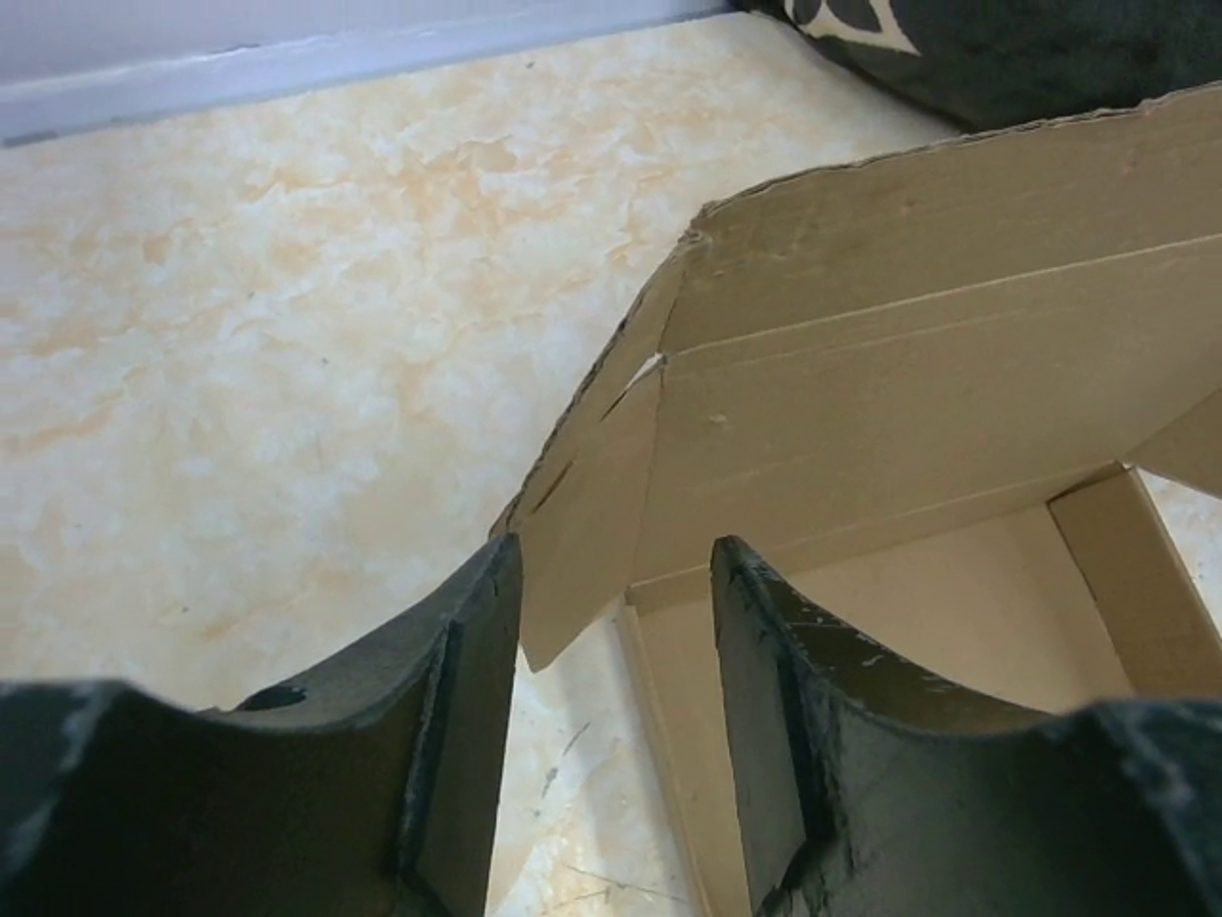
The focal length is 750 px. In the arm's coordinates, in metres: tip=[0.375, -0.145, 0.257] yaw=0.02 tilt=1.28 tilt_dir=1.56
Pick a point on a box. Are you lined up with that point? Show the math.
Box: at (905, 371)
Spot straight below the gripper: (577, 691)
Offset right in the image: about 0.084 m
Offset up in the image: about 0.067 m
Image right, in the arm's axes = (cos(yaw), sin(yaw)) = (cos(0.02), sin(0.02)) = (1.000, 0.020)
Image up, in the arm's axes = (-sin(yaw), cos(yaw)) = (-0.020, 1.000)
Move = offset right * image right + offset up * image up = 0.084 * (1.000, 0.020) + 0.067 * (-0.020, 1.000) = (0.083, 0.069) m
New position = tip + move = (0.375, -0.145) + (0.083, 0.069) = (0.458, -0.076) m
Length of the move = sqrt(0.083^2 + 0.069^2) = 0.108 m
Lined up (within 0.02 m)? 0.108 >= 0.02, so no
